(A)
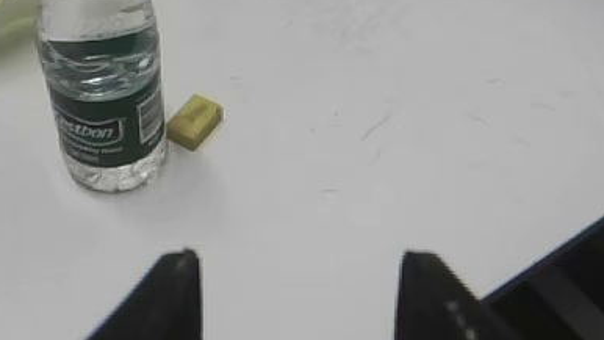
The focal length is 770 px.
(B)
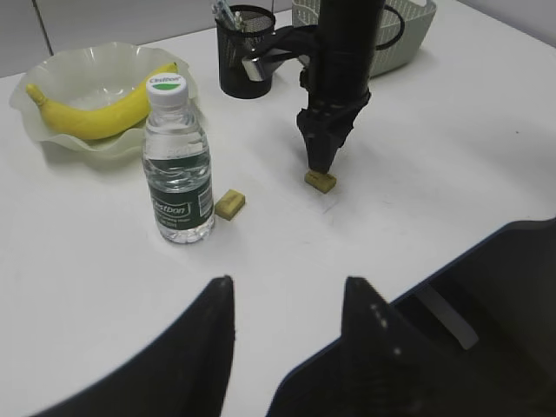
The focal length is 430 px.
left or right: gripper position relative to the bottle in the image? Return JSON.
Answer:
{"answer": "right"}
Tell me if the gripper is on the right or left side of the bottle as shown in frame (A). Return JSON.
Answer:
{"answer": "right"}
